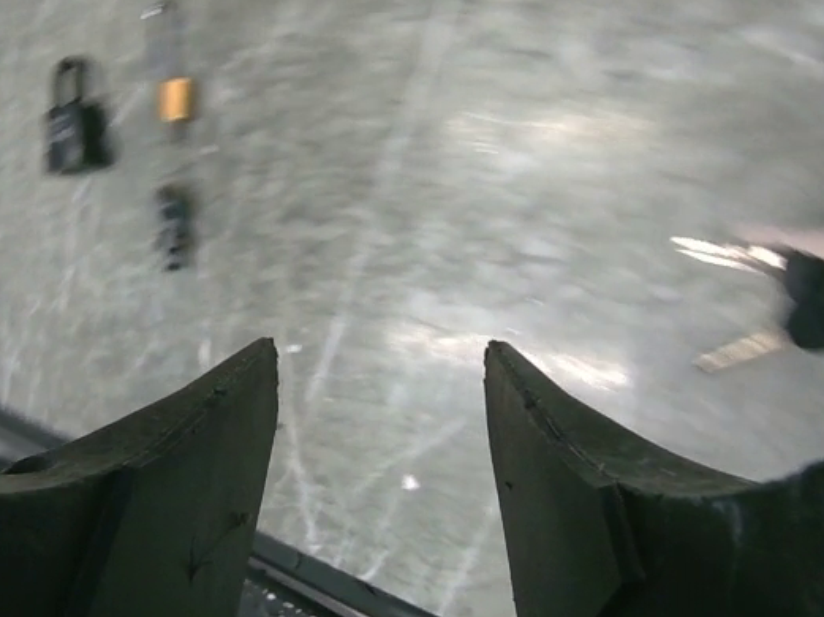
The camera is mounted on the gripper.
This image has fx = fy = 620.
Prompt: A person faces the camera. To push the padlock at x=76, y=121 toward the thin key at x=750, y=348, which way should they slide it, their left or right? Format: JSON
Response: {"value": "left"}

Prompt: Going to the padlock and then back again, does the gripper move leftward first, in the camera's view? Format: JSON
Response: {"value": "yes"}

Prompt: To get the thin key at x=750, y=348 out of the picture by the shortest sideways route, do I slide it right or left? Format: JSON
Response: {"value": "right"}

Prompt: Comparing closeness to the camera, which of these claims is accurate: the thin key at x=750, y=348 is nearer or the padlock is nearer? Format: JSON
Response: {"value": "the thin key is nearer"}

